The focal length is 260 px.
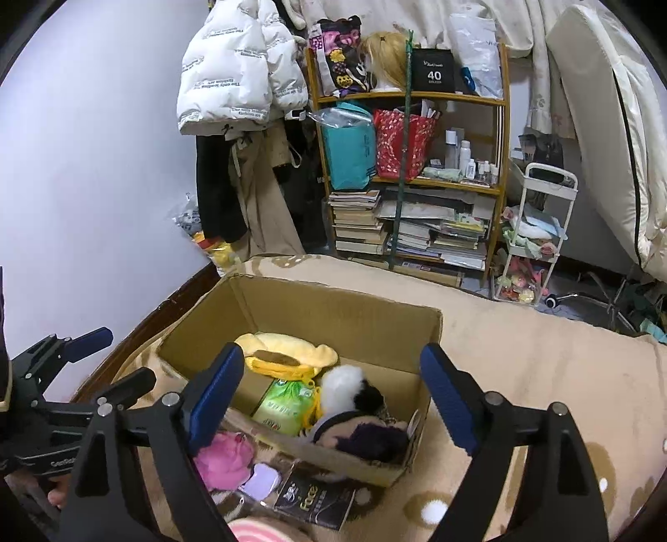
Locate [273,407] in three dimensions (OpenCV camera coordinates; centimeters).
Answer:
(-6.0, 13.3, 23.3)

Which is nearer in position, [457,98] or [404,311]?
[404,311]

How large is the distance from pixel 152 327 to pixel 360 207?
108.0cm

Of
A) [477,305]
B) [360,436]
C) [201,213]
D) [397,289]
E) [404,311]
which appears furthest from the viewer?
[201,213]

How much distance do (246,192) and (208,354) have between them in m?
0.828

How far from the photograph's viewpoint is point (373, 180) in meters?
0.906

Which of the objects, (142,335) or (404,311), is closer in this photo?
(404,311)

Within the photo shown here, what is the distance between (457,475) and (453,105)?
1.183 meters

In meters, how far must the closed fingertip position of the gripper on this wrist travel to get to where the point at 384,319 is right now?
0.125

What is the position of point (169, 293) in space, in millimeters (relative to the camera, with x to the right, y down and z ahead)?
(-785, 79, 1064)

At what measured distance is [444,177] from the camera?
81.3 cm

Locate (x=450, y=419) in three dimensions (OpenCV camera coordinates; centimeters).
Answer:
(4.2, 5.1, 7.5)

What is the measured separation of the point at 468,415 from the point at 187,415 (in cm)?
8.8

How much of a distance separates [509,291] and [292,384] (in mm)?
908

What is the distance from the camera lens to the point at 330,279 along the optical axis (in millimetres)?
461

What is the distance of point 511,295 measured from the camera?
2.644 feet

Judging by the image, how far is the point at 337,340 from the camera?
0.961 ft

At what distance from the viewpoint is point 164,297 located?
104.1 centimetres

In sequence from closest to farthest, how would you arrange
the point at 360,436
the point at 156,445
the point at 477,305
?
1. the point at 156,445
2. the point at 360,436
3. the point at 477,305

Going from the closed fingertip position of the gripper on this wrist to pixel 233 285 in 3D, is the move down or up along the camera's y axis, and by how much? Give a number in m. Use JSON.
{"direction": "up", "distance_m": 0.026}

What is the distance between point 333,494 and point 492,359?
0.250 meters

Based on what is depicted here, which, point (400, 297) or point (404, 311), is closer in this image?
point (404, 311)

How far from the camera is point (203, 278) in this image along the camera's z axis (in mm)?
1212

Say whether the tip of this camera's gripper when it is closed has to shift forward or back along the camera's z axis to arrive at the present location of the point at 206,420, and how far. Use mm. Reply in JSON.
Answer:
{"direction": "back", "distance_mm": 62}

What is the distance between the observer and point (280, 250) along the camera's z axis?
3.743ft

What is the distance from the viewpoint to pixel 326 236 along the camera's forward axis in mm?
1161

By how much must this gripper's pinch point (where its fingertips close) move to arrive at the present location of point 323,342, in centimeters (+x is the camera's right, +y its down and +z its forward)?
(-1.2, 4.2, 17.6)
